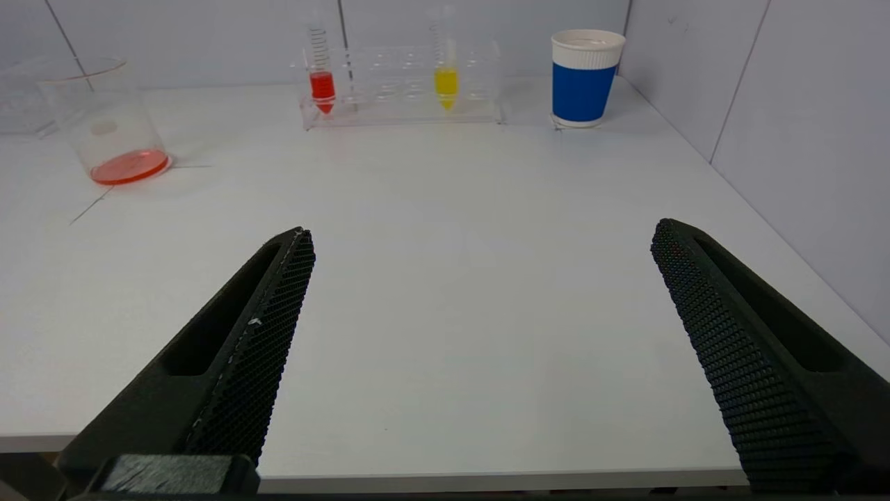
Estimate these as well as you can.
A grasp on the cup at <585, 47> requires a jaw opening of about 6.3 centimetres.
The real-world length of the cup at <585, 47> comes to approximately 11.0 centimetres.
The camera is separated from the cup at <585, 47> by 45.9 centimetres.
